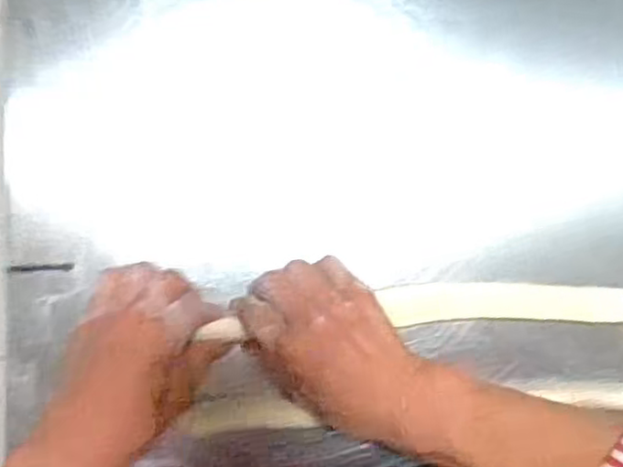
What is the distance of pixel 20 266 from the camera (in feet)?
1.475

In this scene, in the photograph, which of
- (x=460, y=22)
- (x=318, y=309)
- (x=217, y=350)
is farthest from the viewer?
(x=460, y=22)

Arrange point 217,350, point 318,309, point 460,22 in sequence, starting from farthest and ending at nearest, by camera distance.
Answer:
1. point 460,22
2. point 217,350
3. point 318,309

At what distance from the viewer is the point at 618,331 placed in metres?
0.492

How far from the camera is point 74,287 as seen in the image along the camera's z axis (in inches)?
17.77

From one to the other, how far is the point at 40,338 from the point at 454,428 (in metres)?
0.270

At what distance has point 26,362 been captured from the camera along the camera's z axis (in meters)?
0.446

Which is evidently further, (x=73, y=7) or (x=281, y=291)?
(x=73, y=7)

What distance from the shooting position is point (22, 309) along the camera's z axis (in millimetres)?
447

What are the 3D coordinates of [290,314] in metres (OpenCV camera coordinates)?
(-0.012, 0.047, 0.392)

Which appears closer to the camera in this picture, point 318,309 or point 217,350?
point 318,309

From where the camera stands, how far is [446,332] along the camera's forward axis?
0.493 meters

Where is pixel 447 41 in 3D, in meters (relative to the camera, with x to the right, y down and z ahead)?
(0.110, -0.155, 0.538)

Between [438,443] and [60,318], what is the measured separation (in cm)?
25.3

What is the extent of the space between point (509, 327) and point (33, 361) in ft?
1.086

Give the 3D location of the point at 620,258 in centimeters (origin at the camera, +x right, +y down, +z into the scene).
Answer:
(26.1, 2.1, 55.8)

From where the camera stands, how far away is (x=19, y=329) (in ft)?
1.468

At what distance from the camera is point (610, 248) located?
560 millimetres

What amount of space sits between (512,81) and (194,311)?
0.330 m

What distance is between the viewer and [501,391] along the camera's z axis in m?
0.368

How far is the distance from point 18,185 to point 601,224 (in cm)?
45.3

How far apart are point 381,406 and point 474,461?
0.057 metres

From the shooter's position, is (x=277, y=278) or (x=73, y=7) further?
(x=73, y=7)
